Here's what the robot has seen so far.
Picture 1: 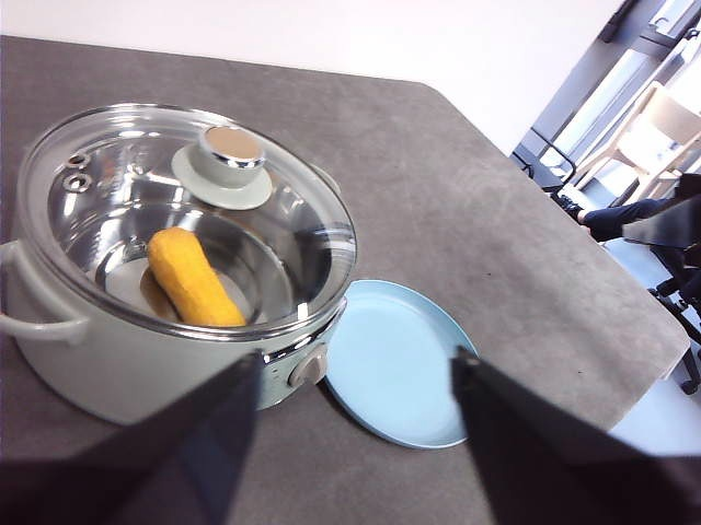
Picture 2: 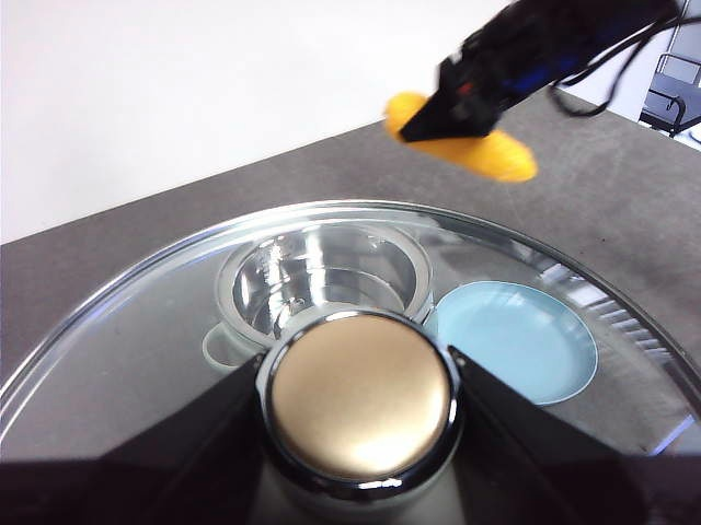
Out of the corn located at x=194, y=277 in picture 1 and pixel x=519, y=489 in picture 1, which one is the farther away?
corn located at x=194, y=277 in picture 1
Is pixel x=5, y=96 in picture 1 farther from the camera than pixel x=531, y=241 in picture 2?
Yes
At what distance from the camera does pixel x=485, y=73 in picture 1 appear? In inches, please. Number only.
50.9
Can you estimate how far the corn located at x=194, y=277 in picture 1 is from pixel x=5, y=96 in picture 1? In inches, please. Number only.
14.6
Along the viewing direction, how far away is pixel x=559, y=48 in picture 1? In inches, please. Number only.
55.2
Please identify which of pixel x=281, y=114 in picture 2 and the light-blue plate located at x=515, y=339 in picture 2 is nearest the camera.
light-blue plate located at x=515, y=339 in picture 2
